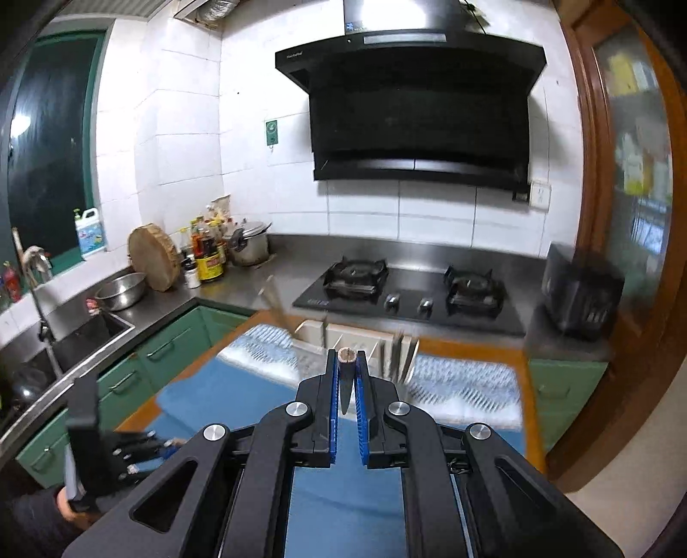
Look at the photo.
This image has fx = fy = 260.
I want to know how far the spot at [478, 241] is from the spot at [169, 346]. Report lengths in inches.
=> Estimated: 52.2 in.
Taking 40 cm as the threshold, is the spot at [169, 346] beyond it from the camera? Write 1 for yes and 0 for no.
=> 1
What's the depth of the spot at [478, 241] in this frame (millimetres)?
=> 1008 mm, roughly.
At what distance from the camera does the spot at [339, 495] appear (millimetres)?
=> 288 mm from the camera.
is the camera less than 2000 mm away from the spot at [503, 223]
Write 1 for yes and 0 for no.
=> 1
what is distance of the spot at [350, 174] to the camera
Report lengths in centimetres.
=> I'd say 102.4 cm.
